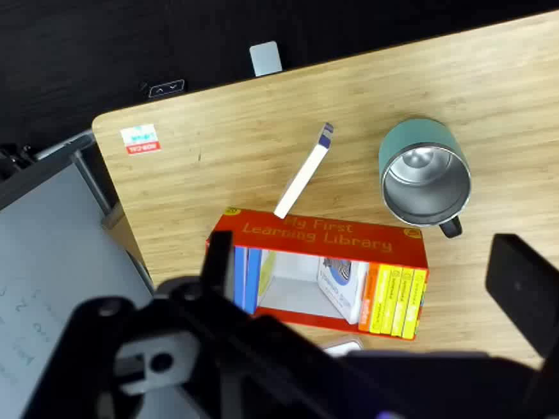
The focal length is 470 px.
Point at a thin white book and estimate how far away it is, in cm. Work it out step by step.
Position in the image: (309, 167)
Endpoints: (277, 216), (332, 127)
Size in pixels = √((332 - 277)² + (216 - 127)²) = 105 px
Actual size ≈ 12.5 cm
Depth = focal length · actual size / size in pixels = 470 · 12.5 / 105 = 56.0 cm
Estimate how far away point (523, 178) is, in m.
0.570
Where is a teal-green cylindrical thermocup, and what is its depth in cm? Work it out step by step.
Position in the image: (422, 162)
Endpoints: (424, 119), (424, 226)
Size in pixels = 226 - 119 = 107 px
Actual size ≈ 12.2 cm
Depth = focal length · actual size / size in pixels = 470 · 12.2 / 107 = 53.6 cm
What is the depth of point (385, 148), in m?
0.548
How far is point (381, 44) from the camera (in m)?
1.288
